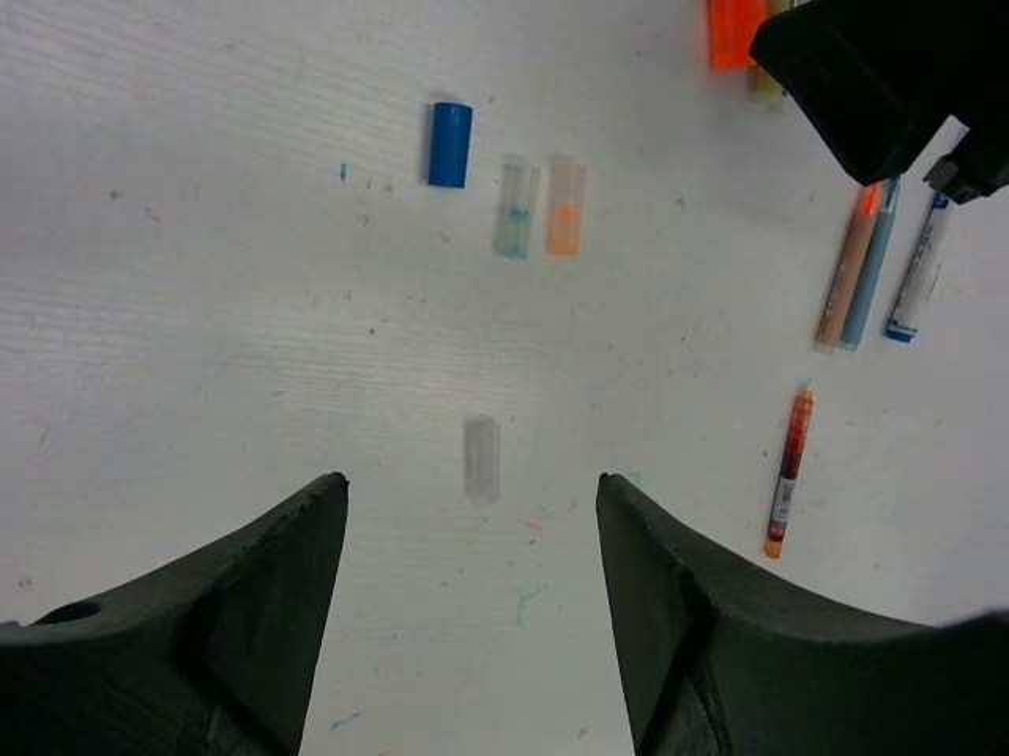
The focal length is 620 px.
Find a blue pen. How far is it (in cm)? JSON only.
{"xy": [856, 318], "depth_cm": 35.9}
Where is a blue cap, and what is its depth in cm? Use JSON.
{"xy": [453, 118], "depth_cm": 23.3}
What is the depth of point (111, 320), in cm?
22.0
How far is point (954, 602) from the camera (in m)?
0.531
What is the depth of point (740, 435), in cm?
36.3
